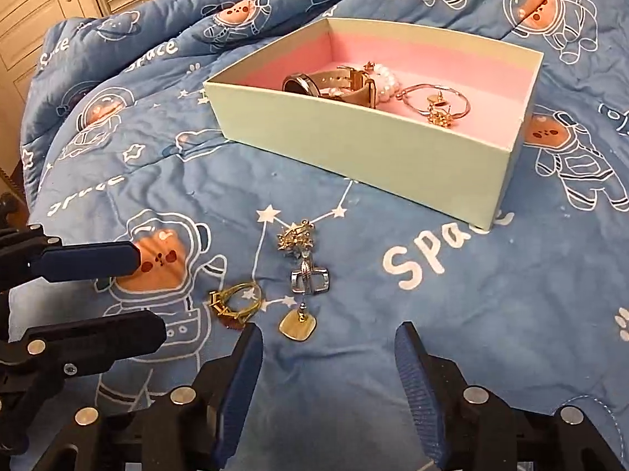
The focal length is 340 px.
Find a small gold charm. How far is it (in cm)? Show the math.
Pixel: (299, 323)
Endpoints: (286, 337), (310, 313)
Size in the image = √((310 - 286)² + (337 - 313)²) = 34 px
Actual size ≈ 1.4 cm
Depth = focal length × actual size / size in the image = 340 × 1.4 / 34 = 14.0 cm
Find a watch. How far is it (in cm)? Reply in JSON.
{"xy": [344, 78], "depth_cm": 24.3}
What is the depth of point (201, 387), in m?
0.08
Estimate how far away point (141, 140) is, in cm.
25.0
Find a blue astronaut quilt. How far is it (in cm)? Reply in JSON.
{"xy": [615, 290], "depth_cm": 12.1}
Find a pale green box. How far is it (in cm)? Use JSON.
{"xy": [446, 170], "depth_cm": 14.5}
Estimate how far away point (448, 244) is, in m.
0.15
